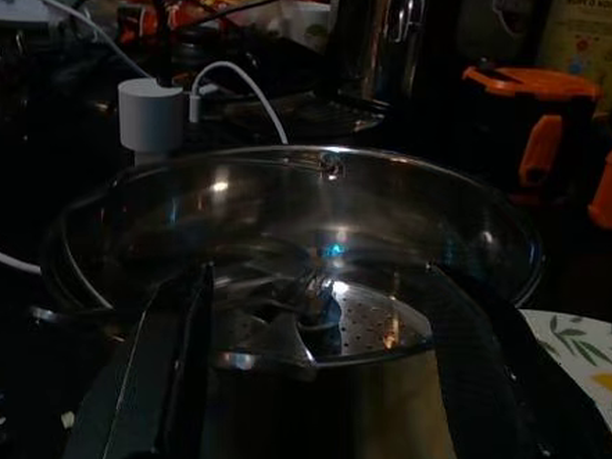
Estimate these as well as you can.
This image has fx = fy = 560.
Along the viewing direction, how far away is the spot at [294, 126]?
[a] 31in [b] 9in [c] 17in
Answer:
c
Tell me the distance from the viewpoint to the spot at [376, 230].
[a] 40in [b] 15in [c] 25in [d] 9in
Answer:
d
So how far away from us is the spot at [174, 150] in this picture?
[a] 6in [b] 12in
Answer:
b
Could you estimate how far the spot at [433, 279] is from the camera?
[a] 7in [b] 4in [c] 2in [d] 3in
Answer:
b
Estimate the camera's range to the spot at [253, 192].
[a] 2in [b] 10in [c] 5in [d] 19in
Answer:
b
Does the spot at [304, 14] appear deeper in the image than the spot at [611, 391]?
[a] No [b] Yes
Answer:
b
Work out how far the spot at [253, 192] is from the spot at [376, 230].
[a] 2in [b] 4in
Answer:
a
